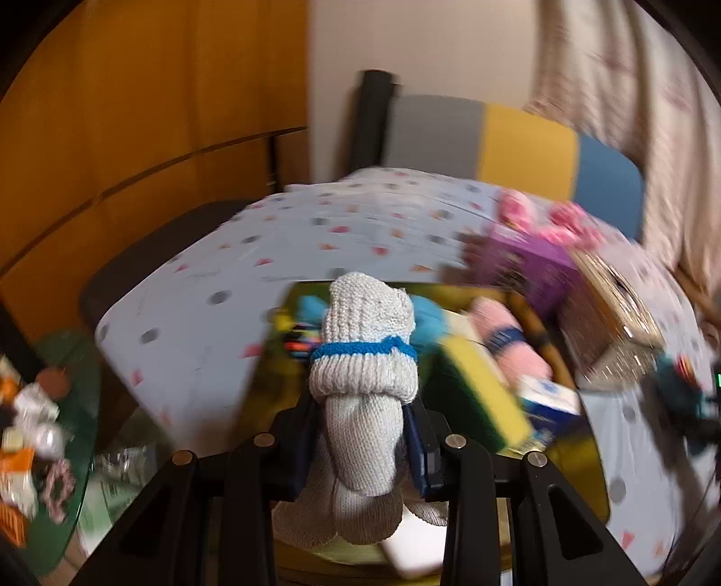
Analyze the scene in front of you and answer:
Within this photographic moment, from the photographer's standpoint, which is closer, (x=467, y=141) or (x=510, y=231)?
(x=510, y=231)

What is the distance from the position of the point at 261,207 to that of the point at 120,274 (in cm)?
37.6

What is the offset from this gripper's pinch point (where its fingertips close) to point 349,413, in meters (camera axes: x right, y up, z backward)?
(-0.003, 0.002, 0.044)

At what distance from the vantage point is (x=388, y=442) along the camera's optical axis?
0.08 meters

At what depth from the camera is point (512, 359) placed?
9.29 inches

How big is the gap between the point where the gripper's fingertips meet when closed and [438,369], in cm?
9.9

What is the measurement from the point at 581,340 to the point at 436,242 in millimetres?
305

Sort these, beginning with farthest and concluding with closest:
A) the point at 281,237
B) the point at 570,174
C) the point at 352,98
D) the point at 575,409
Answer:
the point at 352,98, the point at 570,174, the point at 281,237, the point at 575,409

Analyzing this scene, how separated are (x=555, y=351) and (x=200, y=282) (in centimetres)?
48.8

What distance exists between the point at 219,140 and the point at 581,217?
1.07m

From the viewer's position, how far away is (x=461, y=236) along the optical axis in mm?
502

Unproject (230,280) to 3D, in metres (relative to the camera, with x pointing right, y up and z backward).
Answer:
(-0.197, 0.053, -0.395)

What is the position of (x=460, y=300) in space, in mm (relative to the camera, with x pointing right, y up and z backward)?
(118, 16, -305)

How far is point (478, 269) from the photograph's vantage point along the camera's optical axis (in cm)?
33.1

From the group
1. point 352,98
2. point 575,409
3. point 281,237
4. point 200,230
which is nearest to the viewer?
point 575,409

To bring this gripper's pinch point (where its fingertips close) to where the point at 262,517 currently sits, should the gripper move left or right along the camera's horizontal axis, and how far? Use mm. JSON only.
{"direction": "left", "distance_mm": 21}

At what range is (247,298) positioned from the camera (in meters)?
0.36

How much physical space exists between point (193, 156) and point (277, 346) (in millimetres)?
834

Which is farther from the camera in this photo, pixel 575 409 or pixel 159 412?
pixel 159 412

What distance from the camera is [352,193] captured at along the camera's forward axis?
2.153 feet

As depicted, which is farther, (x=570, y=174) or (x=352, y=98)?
(x=352, y=98)

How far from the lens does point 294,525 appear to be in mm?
72

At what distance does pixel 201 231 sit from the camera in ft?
1.82

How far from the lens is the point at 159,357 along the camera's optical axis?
274 millimetres

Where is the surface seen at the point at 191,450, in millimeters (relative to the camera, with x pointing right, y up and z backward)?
(-153, -124, -199)

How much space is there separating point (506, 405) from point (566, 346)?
0.20m

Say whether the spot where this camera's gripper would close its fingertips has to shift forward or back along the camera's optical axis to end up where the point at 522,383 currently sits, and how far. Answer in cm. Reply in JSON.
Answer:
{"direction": "forward", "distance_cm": 4.0}
